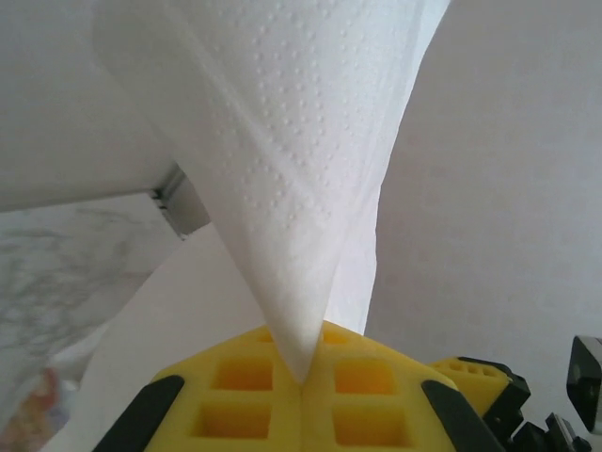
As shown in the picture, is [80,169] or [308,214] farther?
[80,169]

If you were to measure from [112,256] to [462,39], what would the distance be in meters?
0.694

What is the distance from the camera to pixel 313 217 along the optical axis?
0.071m

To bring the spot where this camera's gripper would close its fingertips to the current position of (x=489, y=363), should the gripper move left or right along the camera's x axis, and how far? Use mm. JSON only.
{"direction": "right", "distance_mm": 150}

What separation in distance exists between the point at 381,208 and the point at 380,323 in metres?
0.222

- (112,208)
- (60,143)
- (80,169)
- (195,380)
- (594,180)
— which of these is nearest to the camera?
(195,380)

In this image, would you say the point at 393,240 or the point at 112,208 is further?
the point at 112,208

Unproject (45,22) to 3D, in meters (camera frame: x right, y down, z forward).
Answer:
(-0.288, -0.229, 0.414)

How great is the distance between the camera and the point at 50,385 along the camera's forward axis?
0.277m

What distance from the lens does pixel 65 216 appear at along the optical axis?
0.657 metres

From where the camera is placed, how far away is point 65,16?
0.423 m

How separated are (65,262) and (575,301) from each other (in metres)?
0.809

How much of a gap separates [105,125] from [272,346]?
2.127ft

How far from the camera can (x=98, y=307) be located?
0.594m

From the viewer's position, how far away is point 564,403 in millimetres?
582

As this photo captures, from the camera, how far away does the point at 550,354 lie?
579 mm

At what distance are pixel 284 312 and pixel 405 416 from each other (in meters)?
0.027

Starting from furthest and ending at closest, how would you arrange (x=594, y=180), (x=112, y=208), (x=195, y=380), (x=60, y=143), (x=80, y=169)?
(x=112, y=208)
(x=80, y=169)
(x=60, y=143)
(x=594, y=180)
(x=195, y=380)

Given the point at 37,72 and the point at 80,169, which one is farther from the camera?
the point at 80,169

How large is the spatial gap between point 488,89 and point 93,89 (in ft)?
1.933

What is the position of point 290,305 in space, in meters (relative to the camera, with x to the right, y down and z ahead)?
(-0.002, 0.015, 0.070)

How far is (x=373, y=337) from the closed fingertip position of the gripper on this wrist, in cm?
66.6

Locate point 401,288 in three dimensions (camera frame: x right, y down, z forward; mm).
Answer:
(186, 117, 674)

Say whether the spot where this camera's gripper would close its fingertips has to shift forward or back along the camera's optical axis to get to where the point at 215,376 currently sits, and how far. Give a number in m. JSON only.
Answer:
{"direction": "back", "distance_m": 0.028}

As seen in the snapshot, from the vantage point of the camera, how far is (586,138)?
51.0 cm

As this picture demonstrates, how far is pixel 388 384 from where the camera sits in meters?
0.067

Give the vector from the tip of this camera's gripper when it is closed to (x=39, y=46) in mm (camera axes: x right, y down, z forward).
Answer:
(-310, -240, 337)
